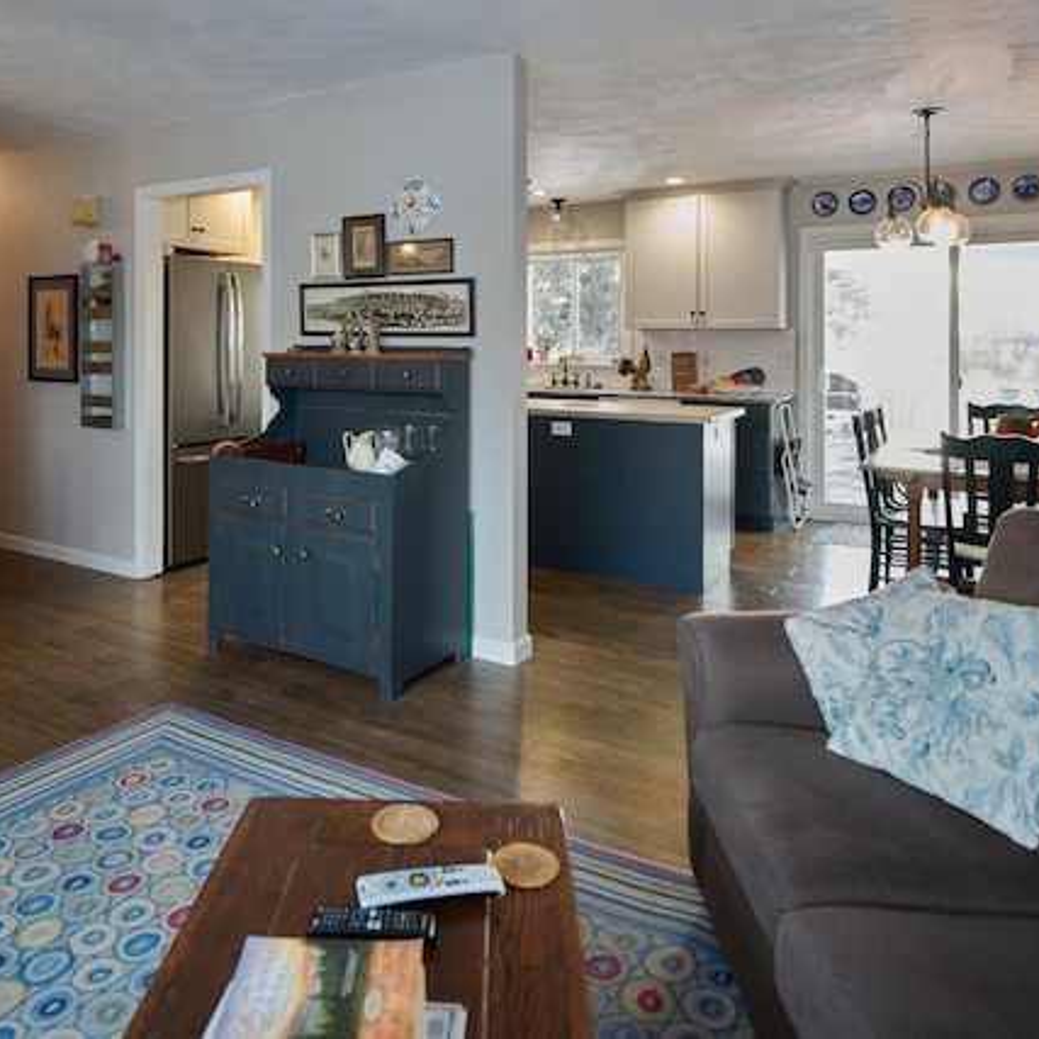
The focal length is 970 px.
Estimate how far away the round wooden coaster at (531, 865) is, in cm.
157.2
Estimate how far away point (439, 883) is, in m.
1.474
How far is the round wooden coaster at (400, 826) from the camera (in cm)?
169.9
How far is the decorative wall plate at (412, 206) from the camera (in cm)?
421.5
